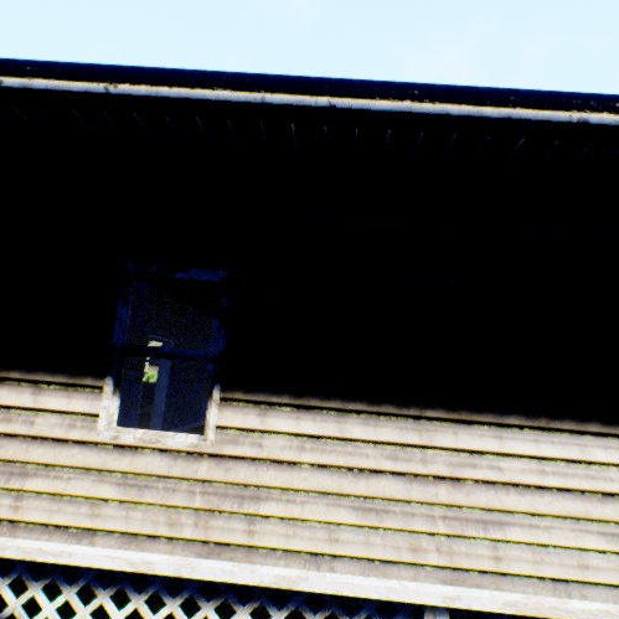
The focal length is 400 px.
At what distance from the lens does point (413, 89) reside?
2481mm

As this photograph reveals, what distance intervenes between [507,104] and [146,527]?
4.17 metres

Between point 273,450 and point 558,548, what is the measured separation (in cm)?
249

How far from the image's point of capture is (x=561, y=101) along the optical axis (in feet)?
7.92

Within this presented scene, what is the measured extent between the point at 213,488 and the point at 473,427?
2.29m

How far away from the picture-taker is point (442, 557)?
3.15 meters

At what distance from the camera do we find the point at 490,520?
3.17 meters

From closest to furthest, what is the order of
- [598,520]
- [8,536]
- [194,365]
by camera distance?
[598,520] → [8,536] → [194,365]

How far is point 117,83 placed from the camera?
8.85 ft

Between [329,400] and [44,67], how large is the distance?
3085mm

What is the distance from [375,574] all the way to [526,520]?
1.34 meters

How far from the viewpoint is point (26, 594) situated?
3.40m

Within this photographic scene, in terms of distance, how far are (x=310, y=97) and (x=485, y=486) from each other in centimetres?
327

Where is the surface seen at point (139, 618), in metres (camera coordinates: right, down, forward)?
(-1.78, 3.26, 4.10)

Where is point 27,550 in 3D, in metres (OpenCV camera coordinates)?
(-2.32, 2.00, 3.29)

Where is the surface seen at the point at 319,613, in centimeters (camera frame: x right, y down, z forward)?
(9, 256, 321)

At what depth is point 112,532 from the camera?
3368 millimetres

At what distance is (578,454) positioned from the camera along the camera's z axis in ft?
10.6

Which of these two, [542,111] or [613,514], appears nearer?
[542,111]

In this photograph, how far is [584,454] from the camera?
10.5 ft

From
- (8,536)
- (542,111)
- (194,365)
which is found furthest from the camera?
(194,365)

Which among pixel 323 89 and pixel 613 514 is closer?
pixel 323 89

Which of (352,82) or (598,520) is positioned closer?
(352,82)
